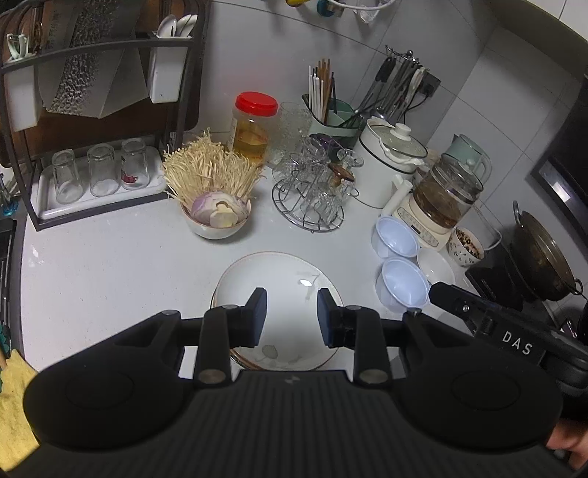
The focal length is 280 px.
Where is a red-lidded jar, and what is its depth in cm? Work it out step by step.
Position in the image: (254, 129)
Endpoints: (231, 123), (274, 131)
Apparent size = √((274 - 231)² + (131 - 123)²) = 44 px
Actual size ≈ 9.5 cm
Depth = focal length × actual size / apparent size = 280 × 9.5 / 44 = 60.5 cm
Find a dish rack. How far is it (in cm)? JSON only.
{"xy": [101, 209], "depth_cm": 40.5}
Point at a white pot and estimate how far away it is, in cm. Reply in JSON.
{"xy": [390, 162], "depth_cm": 61.0}
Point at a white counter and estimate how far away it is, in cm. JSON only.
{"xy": [110, 265], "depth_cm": 35.8}
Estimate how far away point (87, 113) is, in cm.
28.6
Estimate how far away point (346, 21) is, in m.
0.525
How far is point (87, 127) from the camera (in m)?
0.356
